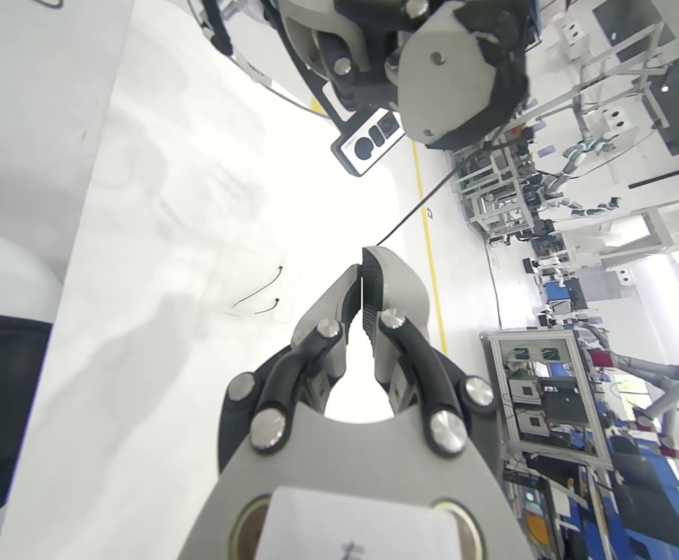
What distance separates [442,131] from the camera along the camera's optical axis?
0.390 feet

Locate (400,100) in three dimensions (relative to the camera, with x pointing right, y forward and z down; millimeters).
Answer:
(19, 111, -76)

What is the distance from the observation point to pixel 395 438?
5.6 centimetres

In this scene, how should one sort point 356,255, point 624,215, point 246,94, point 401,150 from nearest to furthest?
point 246,94, point 356,255, point 401,150, point 624,215

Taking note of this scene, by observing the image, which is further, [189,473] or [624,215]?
[624,215]

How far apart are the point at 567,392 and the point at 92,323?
3.876 metres

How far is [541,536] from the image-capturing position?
212.2 centimetres

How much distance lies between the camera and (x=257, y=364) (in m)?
0.300

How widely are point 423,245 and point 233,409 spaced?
97.30 inches

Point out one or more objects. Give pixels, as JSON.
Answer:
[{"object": "thin black plastic zip tie", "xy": [260, 290]}]

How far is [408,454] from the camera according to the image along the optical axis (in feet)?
0.173

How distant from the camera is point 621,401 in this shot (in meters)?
2.648

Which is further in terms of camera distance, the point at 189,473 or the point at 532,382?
the point at 532,382

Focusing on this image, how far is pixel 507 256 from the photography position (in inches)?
192.91

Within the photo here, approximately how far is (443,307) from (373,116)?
250.0 centimetres

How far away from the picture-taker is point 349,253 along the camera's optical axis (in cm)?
48.9

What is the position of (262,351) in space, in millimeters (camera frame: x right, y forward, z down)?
(-128, 309, 118)

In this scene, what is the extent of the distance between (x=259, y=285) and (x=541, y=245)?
21.816 feet
